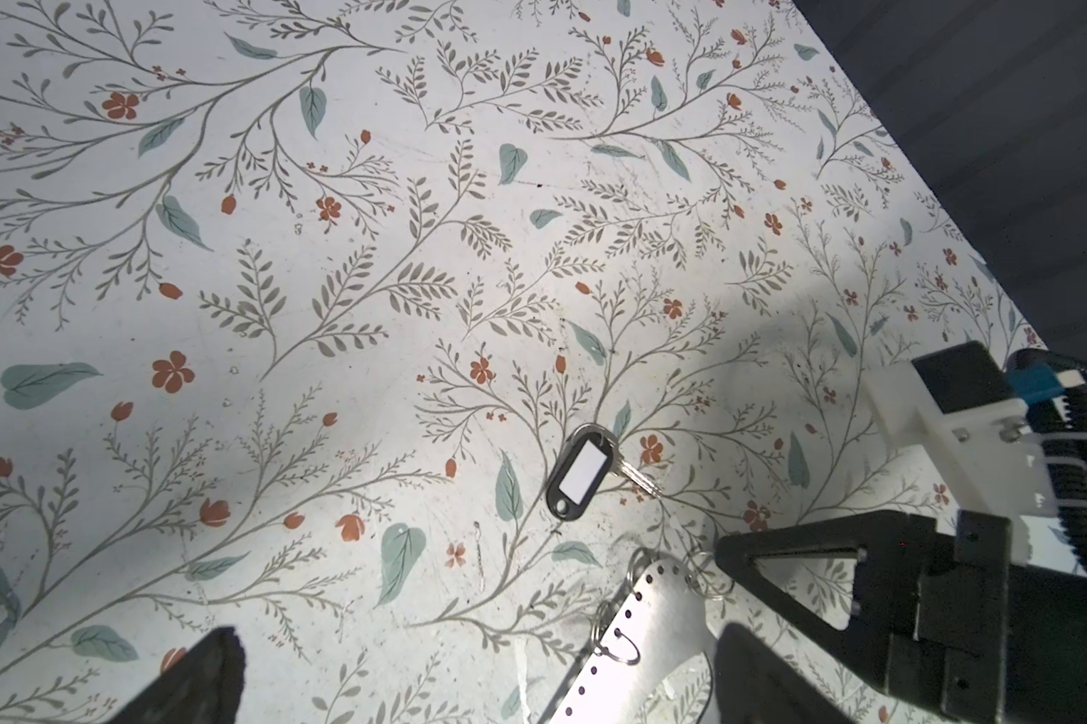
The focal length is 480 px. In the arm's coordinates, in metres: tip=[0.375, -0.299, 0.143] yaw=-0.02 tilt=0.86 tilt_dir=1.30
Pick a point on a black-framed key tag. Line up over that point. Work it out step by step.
Black-framed key tag: pixel (586, 460)
Going straight down, the gripper lands at: (389, 609)
Offset right in the picture ~ 0.100 m
Offset up in the picture ~ 0.065 m
Picture right, in the arm's axes = (cos(yaw), sin(yaw)) = (cos(-0.02), sin(-0.02)) = (1.000, -0.020)
Picture up, in the arm's axes = (-sin(yaw), cos(yaw)) = (0.020, 1.000)
Move = offset right * picture right + offset up * picture up = 0.100 * (1.000, -0.020) + 0.065 * (0.020, 1.000) = (0.101, 0.063) m
Goal = tip + move = (0.375, -0.299) + (0.101, 0.063) = (0.476, -0.236) m
Length of the move = sqrt(0.101**2 + 0.063**2) = 0.119 m
Lined up before the move (within 0.02 m)? 0.119 >= 0.02, so no
